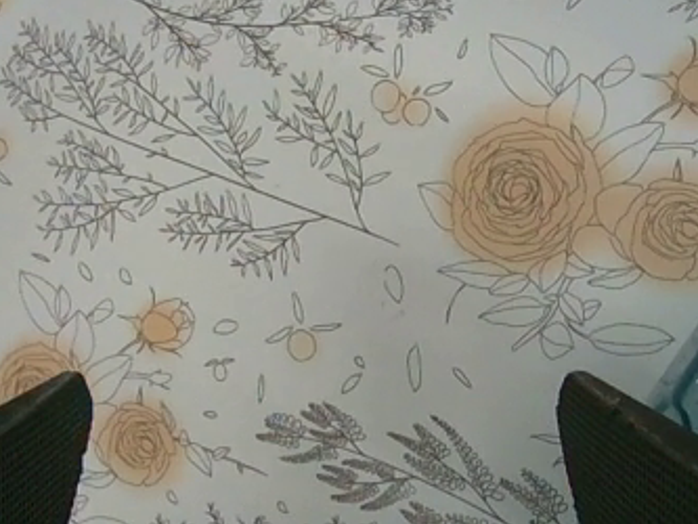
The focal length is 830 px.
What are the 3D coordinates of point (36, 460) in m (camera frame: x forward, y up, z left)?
(0.120, -0.029, 0.046)

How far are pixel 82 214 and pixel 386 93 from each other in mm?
109

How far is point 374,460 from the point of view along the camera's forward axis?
0.773 ft

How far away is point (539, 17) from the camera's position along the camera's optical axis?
0.751ft

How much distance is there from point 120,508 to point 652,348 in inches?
6.66

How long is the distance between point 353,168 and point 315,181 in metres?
0.012

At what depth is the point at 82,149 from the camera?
0.273 m

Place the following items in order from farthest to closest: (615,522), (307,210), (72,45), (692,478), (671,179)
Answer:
(72,45)
(307,210)
(671,179)
(615,522)
(692,478)

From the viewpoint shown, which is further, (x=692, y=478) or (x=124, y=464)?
(x=124, y=464)

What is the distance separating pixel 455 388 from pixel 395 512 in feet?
0.131

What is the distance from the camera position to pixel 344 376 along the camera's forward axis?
0.787 ft

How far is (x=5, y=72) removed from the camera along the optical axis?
0.935ft

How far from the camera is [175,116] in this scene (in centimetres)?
26.3

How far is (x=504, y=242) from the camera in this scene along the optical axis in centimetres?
22.8

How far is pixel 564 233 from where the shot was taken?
223 mm

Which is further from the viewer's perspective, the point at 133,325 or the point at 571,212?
the point at 133,325

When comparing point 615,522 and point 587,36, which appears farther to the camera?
point 587,36

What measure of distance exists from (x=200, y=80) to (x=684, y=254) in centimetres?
15.2

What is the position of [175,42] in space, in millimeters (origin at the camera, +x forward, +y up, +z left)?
(264, 70, 56)

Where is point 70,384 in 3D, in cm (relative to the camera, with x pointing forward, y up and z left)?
(13.8, -2.1, 4.7)

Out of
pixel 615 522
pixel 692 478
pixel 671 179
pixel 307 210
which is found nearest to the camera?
pixel 692 478

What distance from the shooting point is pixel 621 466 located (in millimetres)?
117

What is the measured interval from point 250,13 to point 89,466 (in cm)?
15.4
